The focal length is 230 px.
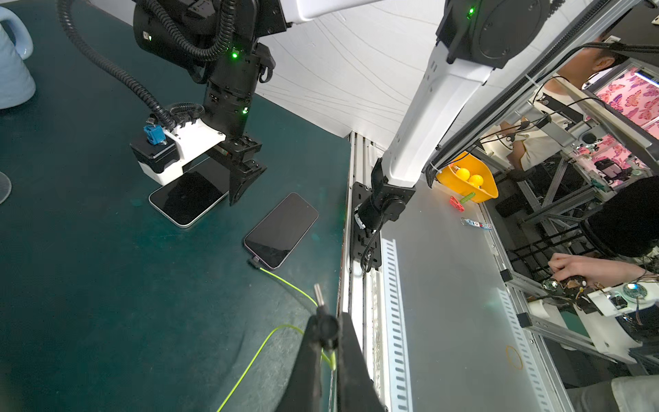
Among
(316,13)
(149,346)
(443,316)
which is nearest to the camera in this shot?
(316,13)

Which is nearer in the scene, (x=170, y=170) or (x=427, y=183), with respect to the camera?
(x=170, y=170)

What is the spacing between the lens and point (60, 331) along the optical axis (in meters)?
0.23

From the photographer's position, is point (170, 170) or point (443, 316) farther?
point (443, 316)

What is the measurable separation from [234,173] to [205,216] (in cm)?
9.4

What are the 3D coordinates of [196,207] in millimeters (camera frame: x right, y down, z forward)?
(-204, 13, 364)

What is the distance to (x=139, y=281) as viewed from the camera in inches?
11.24

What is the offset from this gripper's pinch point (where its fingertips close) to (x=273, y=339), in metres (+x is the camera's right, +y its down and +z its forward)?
(-0.072, 0.130, 0.222)

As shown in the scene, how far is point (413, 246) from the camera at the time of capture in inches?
21.80

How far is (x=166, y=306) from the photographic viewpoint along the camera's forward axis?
0.28m

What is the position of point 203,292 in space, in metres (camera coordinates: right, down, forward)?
(-0.164, 0.117, 0.310)

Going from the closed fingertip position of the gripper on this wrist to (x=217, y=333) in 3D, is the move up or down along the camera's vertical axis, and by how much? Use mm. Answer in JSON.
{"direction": "down", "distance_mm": 109}

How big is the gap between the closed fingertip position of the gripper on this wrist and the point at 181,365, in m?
0.27

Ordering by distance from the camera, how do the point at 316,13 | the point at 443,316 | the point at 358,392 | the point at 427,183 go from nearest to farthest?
the point at 358,392
the point at 316,13
the point at 443,316
the point at 427,183

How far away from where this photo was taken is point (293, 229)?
16.76 inches

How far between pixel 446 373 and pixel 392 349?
0.383 ft

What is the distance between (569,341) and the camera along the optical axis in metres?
0.60

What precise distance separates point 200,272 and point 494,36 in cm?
43.9

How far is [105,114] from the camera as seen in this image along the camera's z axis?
38.3 centimetres

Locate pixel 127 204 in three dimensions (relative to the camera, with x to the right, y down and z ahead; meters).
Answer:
(-0.279, 0.008, 0.325)

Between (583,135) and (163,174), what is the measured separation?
3.092 feet

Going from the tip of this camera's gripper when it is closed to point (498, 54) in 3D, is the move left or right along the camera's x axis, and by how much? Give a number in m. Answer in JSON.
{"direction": "right", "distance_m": 0.188}

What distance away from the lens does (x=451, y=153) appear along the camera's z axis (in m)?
0.71

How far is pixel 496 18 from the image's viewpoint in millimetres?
229

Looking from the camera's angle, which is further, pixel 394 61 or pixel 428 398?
pixel 394 61

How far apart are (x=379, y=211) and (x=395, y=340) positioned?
0.21 metres

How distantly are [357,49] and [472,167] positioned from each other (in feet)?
2.03
